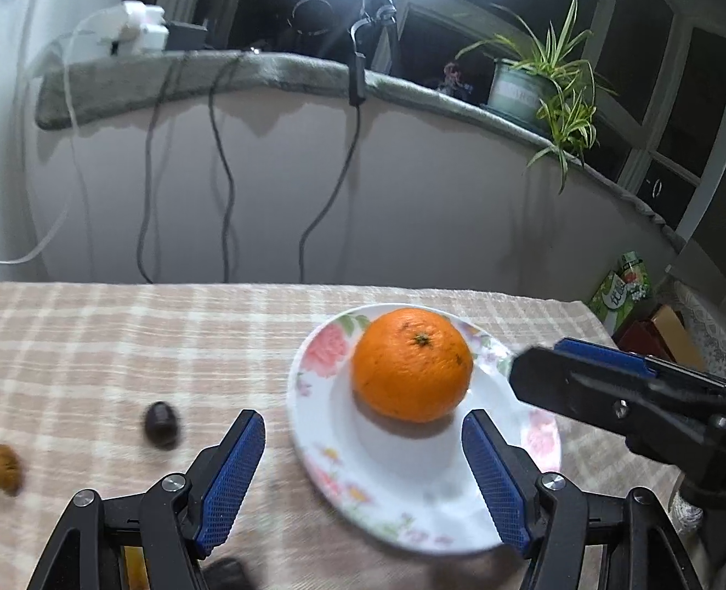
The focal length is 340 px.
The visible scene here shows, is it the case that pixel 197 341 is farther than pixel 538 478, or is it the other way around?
pixel 197 341

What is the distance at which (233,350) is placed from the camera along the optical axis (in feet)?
0.72

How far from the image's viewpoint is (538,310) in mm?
379

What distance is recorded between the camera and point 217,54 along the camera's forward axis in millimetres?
279

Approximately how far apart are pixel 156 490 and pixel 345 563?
11.3 cm

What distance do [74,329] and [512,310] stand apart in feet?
1.40

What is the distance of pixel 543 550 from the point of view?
1.79 inches

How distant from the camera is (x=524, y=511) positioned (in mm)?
60

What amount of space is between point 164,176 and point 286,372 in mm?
316

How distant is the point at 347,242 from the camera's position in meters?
0.49

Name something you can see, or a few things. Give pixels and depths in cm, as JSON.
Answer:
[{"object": "dark fruit", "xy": [231, 582], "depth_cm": 9.3}, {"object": "large orange", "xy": [413, 363], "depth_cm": 17.2}, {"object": "potted plant", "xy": [540, 94], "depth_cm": 42.1}, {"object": "white floral plate", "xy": [403, 488], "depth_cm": 16.2}]

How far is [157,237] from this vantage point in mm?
400

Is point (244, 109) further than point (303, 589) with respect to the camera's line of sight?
Yes

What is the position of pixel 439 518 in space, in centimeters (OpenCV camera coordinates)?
(3.9, 11.3, 14.1)

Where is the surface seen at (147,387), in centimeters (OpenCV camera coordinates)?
(-13.6, 5.5, 17.4)

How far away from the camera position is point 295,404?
0.527ft

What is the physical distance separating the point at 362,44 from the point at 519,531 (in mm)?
1250

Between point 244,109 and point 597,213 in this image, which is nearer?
point 244,109
